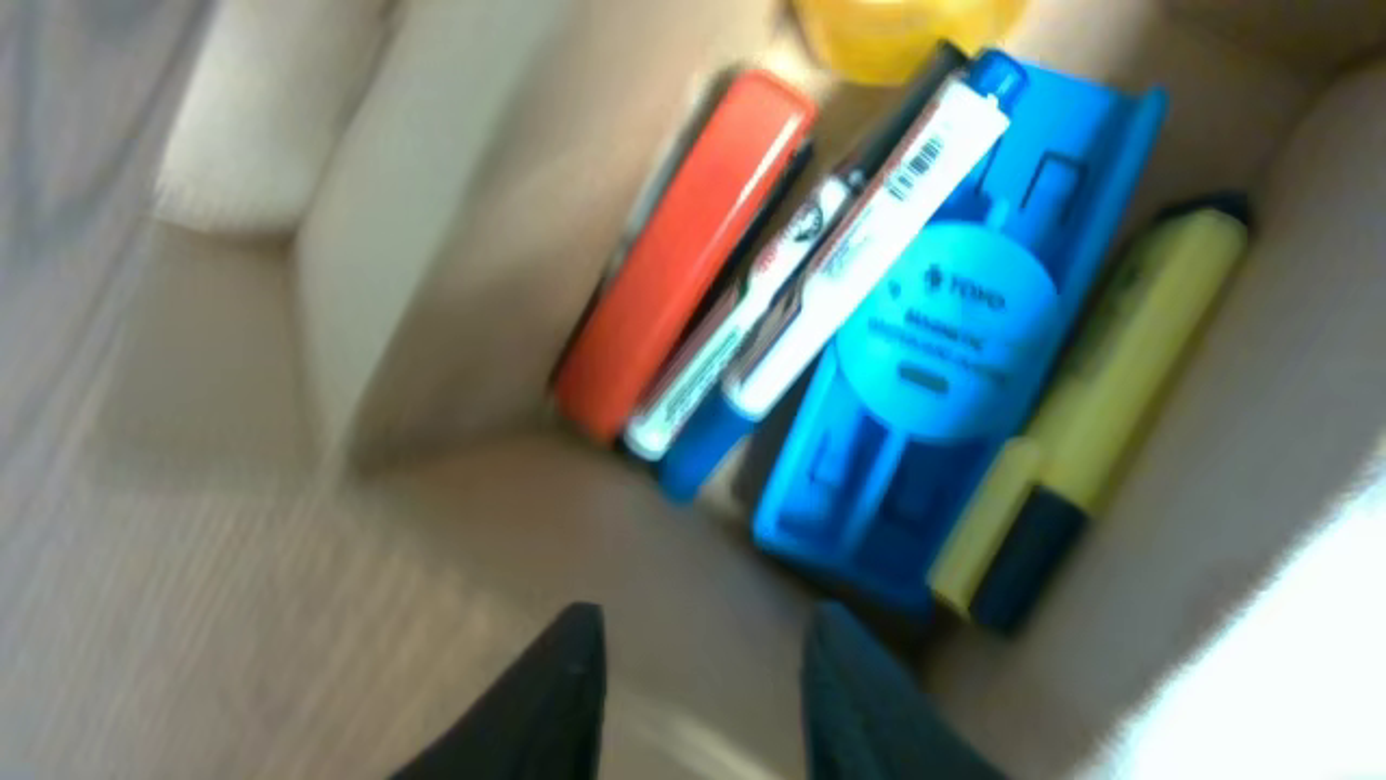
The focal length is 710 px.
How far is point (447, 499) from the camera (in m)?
0.15
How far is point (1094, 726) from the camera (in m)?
0.11
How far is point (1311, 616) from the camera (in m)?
0.09
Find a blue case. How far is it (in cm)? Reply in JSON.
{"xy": [951, 345], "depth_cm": 17.4}
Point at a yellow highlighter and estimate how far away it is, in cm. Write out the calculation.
Pixel: (1105, 391)
Edge pixels: (964, 621), (1216, 206)
Size in the image = sqrt((1216 - 964)**2 + (621 - 206)**2) = 486 px
Actual size ~ 11.1 cm
Depth = focal length * actual size / size in the image = 710 * 11.1 / 486 = 16.2 cm
